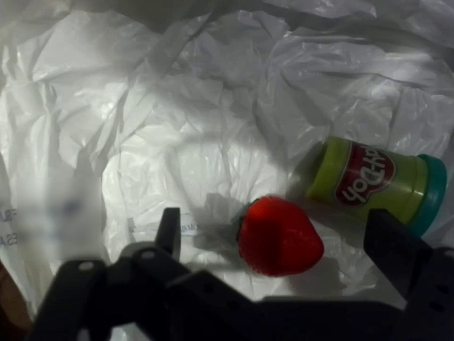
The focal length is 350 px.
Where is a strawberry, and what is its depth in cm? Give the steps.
Pixel: (278, 237)
Opposite edges: (253, 201), (296, 274)
Apparent size = sqrt((296 - 253)^2 + (274 - 201)^2) = 85 px
Physical size ≈ 4.6 cm
Distance = focal length * physical size / apparent size = 350 * 4.6 / 85 = 18.9 cm
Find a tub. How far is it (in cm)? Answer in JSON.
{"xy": [378, 177], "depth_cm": 17.1}
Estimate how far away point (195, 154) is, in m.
0.21
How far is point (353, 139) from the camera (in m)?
0.20
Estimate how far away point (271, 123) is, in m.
0.20
